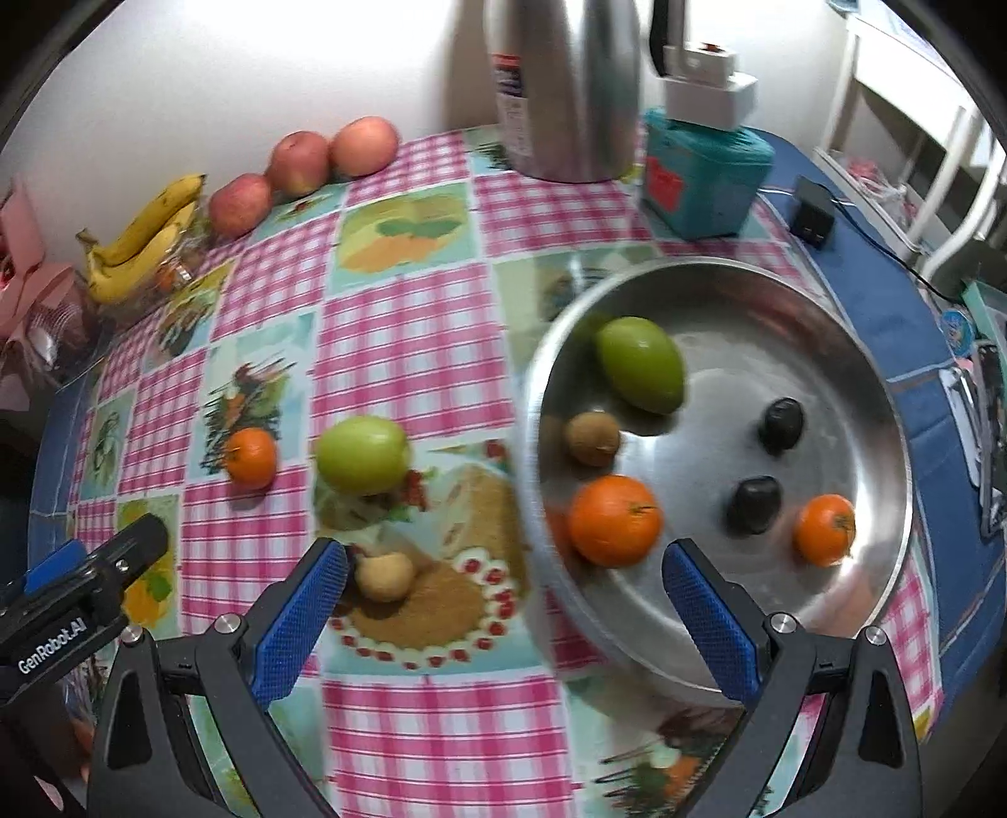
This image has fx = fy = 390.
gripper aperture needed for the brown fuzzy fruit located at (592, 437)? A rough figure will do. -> About 0.03 meters
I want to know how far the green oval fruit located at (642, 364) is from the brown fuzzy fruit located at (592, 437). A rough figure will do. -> About 0.04 meters
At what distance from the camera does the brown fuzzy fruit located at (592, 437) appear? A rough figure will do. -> About 0.17 meters
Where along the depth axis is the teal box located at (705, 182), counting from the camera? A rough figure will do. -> About 0.19 meters
